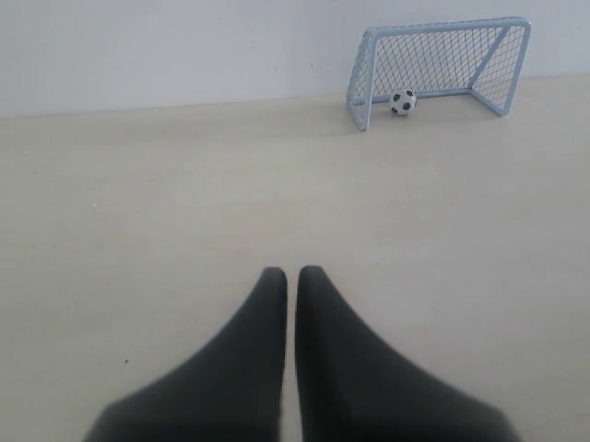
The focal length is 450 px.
<question>Which one is deeper in the image, the point at 395,182 or the point at 106,378?</question>
<answer>the point at 395,182</answer>
<question>Which one is deeper in the image, the point at 177,55 or the point at 94,351?</question>
<answer>the point at 177,55</answer>
<question>Which one is deeper in the image, the point at 168,141 or the point at 220,94?</question>
<answer>the point at 220,94</answer>
<question>Where along the depth axis is the point at 192,128, counting from the camera?</question>
<answer>about 63.2 centimetres</answer>
<question>The point at 192,128 and the point at 94,351: distance?</question>
<answer>about 36.6 centimetres</answer>
